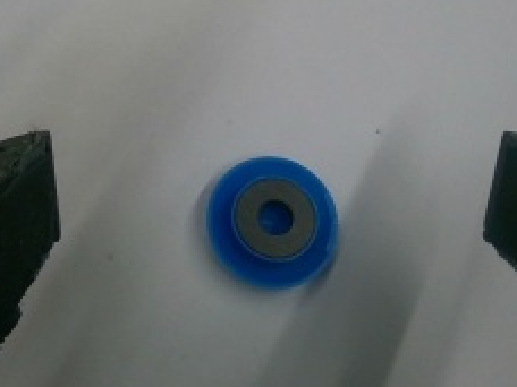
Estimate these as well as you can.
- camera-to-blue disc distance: 11.2 centimeters.
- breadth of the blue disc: 2.9 centimeters.
